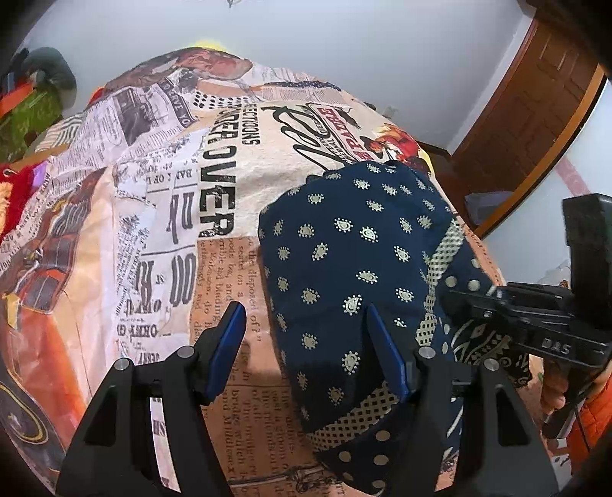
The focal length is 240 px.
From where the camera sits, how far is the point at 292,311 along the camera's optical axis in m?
0.140

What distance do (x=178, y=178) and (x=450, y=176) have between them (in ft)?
6.860

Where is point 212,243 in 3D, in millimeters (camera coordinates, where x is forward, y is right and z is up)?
(237, -100, 2)

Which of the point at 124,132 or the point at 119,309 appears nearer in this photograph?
the point at 119,309

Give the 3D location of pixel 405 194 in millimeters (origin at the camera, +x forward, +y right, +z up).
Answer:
(167, 76, 39)

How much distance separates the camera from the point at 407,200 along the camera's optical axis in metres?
0.164

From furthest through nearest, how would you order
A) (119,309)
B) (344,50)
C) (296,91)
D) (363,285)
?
(344,50)
(296,91)
(119,309)
(363,285)

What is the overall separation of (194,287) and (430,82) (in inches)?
75.26

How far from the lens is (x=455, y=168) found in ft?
5.868

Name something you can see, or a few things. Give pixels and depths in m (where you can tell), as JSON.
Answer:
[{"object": "wooden door", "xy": [536, 126]}, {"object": "newspaper-print sheet", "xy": [172, 191], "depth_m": 0.236}]

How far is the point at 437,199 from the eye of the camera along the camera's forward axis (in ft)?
0.580

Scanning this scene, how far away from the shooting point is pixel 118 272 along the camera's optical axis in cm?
21.2

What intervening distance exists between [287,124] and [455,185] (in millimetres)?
1840

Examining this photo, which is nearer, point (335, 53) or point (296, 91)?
point (296, 91)

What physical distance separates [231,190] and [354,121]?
1.020 feet

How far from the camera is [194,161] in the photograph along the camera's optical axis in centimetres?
23.7

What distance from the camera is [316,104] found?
39.9cm

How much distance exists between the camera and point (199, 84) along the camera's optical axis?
1.220 feet
